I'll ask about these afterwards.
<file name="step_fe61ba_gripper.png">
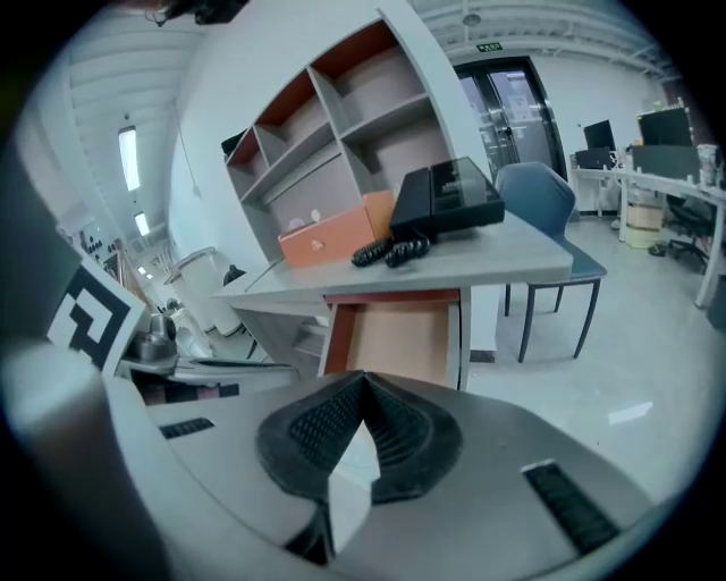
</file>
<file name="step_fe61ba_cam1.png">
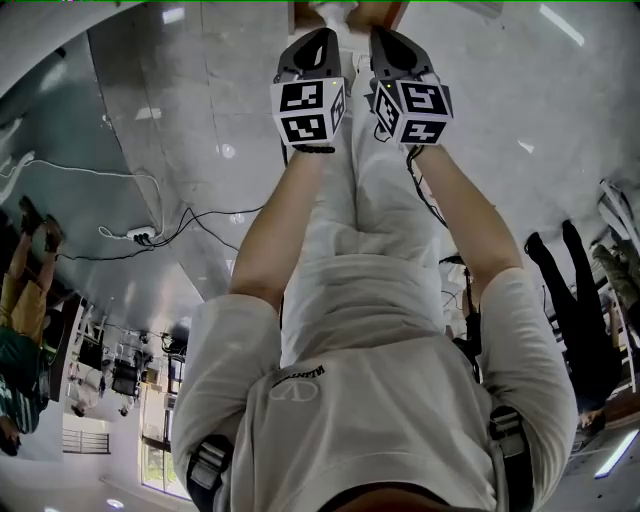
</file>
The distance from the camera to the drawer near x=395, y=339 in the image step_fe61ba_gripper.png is 272 mm.
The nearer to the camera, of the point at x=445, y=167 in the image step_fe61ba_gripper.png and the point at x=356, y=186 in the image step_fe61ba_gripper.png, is the point at x=445, y=167 in the image step_fe61ba_gripper.png.
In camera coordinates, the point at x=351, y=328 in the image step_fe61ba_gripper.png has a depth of 317 mm.
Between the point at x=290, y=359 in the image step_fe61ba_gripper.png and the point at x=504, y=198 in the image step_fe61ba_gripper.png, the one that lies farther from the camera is the point at x=290, y=359 in the image step_fe61ba_gripper.png.
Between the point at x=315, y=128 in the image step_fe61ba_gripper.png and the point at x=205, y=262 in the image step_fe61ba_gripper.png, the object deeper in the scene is the point at x=205, y=262 in the image step_fe61ba_gripper.png.
